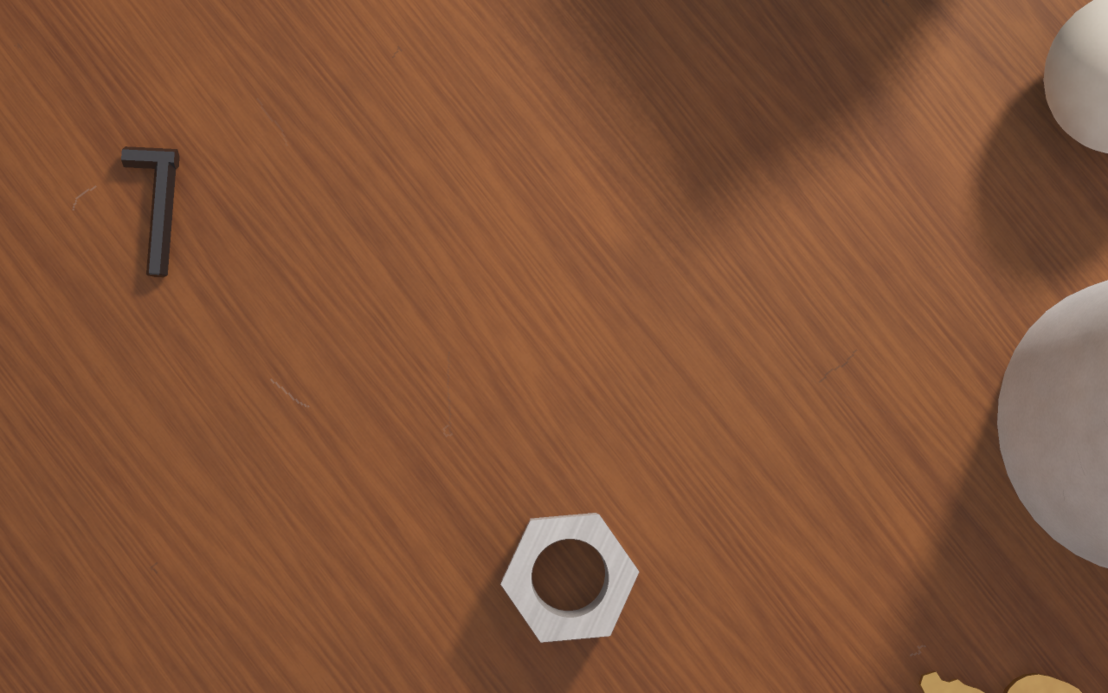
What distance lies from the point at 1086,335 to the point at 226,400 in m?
0.230

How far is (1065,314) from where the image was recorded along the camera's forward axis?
33.9cm

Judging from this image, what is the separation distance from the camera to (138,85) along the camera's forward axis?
363mm

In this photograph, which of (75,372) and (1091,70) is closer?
(1091,70)

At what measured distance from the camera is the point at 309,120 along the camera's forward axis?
363 mm

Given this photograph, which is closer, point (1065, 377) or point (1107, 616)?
point (1065, 377)

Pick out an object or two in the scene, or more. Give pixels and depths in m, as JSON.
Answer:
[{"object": "hex key", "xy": [160, 201], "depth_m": 0.354}]

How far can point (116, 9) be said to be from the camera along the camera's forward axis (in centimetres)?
36.5

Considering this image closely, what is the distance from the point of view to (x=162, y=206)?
354mm

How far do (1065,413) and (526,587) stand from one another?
14.4 centimetres

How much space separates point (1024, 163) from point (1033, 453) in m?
0.088

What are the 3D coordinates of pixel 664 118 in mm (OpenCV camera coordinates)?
(32, -66, 365)

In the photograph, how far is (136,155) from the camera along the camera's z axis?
13.99 inches

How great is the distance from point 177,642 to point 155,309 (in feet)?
0.305

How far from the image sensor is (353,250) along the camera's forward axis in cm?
35.9

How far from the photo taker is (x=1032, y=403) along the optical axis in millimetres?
334

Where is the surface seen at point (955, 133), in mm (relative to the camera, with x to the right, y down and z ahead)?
(117, -62, 366)
